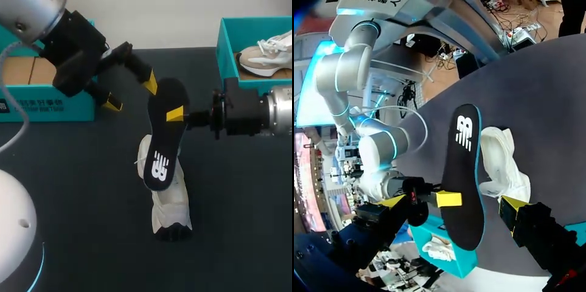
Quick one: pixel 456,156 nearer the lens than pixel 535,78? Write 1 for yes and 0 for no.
1
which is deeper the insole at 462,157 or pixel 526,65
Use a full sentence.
As for the insole at 462,157 and pixel 526,65, the farther away is pixel 526,65.
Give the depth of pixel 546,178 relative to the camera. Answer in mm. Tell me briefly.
Judging by eye, pixel 546,178 is 282 mm from the camera.
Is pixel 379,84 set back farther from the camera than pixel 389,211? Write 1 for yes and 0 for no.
1
